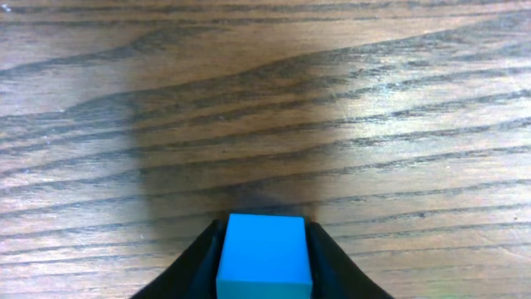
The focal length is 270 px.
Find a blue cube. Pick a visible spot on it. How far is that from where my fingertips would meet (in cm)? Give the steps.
Where the fingertips would meet: pixel (265, 235), depth ≈ 9.9 cm
Blue cube: pixel (264, 272), depth ≈ 7.4 cm
Forward = object depth - fingertip depth = 7.4 - 9.9 = -2.5 cm
Right of the fingertips ≈ 0.0 cm
Down from the fingertips ≈ 0.2 cm
Straight-line distance = √(forward² + right² + down²) = √((-2.5)² + 0.0² + 0.2²) = 2.5 cm
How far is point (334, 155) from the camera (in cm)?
8.2
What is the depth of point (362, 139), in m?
0.080
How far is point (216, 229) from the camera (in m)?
0.091
